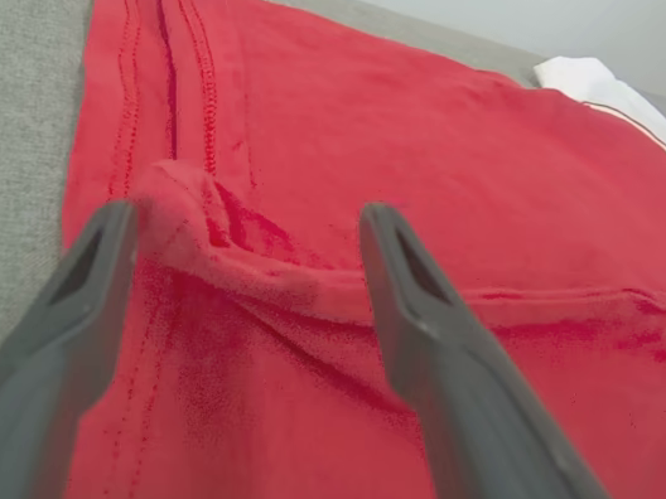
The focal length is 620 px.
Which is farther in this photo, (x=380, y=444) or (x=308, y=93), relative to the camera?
(x=308, y=93)

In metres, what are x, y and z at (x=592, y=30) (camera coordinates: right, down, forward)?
(0.276, -0.237, 0.688)

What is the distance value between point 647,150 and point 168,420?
0.33m

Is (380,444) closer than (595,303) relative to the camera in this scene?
Yes

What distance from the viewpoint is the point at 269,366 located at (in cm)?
15.7

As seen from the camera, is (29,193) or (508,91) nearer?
(29,193)

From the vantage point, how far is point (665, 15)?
0.70m

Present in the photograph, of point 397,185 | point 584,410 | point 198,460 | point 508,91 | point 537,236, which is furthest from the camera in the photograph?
point 508,91

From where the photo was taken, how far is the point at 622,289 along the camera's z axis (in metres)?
0.24

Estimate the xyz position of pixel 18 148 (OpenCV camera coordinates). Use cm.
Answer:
(-8.5, -2.8, 15.3)

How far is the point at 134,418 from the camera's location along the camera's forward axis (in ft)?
0.43

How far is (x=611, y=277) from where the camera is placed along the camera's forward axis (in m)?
0.26

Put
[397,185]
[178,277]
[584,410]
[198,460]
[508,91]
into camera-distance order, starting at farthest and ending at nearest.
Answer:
1. [508,91]
2. [397,185]
3. [584,410]
4. [178,277]
5. [198,460]

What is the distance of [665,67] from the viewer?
772 mm

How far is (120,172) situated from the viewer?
0.16 metres

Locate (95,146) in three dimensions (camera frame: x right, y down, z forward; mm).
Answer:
(-67, -29, 163)

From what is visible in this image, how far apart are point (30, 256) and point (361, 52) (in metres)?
0.20

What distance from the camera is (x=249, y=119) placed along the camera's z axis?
0.704ft

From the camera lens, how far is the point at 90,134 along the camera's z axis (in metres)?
0.17

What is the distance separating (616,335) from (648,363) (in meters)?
0.02

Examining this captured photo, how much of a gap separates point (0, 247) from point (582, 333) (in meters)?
0.19

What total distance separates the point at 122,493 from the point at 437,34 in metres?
0.35

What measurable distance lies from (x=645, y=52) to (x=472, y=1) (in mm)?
255
